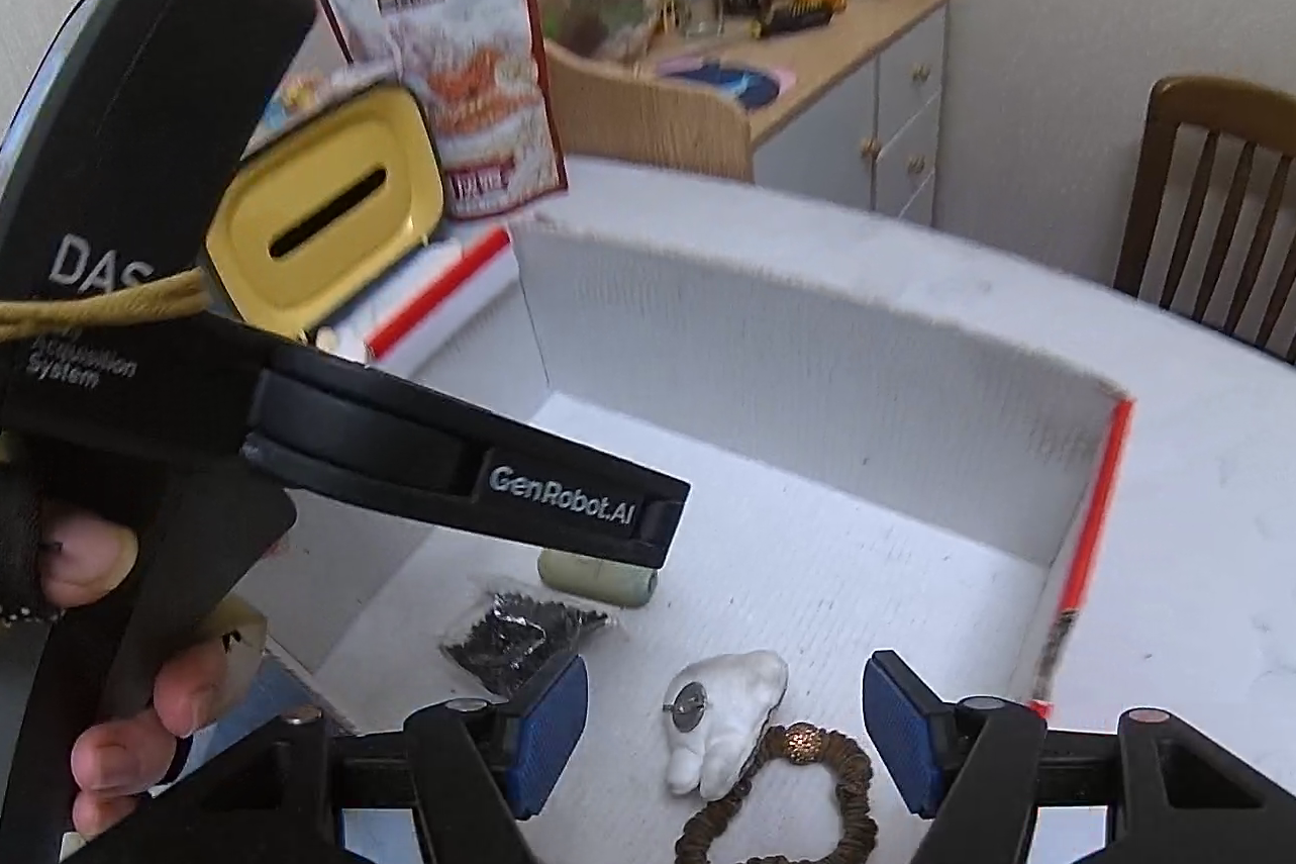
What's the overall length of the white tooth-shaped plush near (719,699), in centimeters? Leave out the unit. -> 5.6
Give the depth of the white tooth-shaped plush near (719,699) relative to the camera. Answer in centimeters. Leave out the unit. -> 25.8
